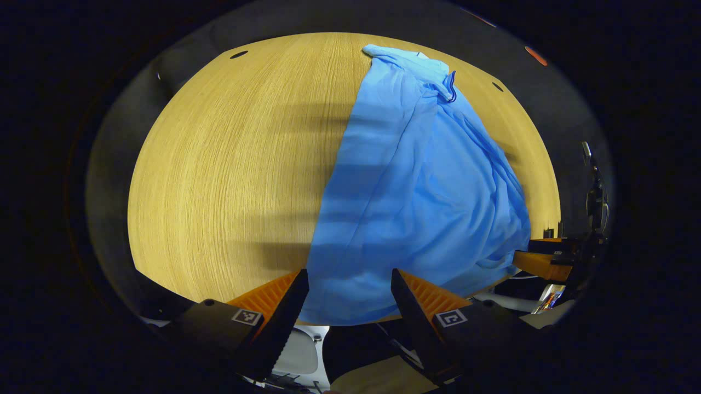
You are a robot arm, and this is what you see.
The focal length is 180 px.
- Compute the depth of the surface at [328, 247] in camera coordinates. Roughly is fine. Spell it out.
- Seventeen centimetres
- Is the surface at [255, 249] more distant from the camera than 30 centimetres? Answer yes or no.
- No
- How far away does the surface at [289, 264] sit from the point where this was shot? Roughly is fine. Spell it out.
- Seventeen centimetres
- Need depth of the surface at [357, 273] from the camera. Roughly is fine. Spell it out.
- Seventeen centimetres
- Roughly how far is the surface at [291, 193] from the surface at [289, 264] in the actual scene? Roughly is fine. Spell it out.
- Nine centimetres
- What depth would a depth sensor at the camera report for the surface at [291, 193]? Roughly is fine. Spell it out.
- Eighteen centimetres
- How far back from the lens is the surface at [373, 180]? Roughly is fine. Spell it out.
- Nineteen centimetres
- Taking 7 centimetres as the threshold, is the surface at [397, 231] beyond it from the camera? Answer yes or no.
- Yes
